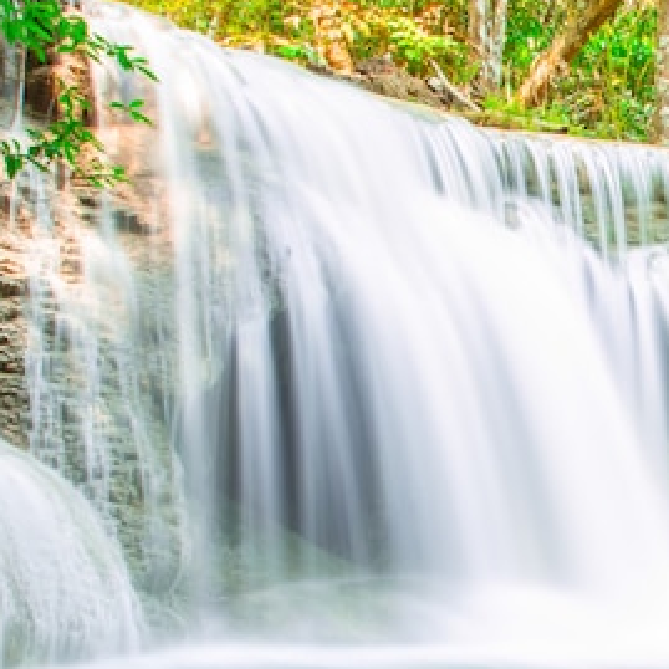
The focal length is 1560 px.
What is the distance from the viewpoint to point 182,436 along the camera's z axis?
8.56 meters

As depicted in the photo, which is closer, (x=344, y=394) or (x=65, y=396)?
(x=65, y=396)

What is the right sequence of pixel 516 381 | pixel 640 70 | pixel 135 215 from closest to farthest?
pixel 135 215, pixel 516 381, pixel 640 70

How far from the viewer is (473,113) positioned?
524 inches

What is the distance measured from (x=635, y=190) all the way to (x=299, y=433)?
3889 millimetres

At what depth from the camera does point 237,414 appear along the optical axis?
9079 millimetres

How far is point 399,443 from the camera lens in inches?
373

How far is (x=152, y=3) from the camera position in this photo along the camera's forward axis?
58.6ft

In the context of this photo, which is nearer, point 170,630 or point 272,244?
point 170,630

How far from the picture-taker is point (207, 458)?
8665mm

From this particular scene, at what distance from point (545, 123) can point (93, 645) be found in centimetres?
820

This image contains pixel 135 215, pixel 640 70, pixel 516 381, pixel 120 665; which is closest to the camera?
pixel 120 665

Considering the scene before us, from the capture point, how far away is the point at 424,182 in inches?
411

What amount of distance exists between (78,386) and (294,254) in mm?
1870

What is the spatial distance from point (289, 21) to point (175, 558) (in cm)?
963

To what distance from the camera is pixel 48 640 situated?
6.98 m

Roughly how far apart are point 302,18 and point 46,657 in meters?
10.6

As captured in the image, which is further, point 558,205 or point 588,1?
point 588,1

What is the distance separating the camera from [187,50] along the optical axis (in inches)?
381

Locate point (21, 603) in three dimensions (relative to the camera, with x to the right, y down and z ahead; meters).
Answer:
(-1.36, 1.18, 6.92)

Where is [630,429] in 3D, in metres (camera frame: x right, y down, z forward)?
(2.11, 0.67, 11.00)

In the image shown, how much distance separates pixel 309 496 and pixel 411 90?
5.17 meters

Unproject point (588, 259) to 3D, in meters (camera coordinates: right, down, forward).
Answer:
(1.84, -0.54, 11.25)
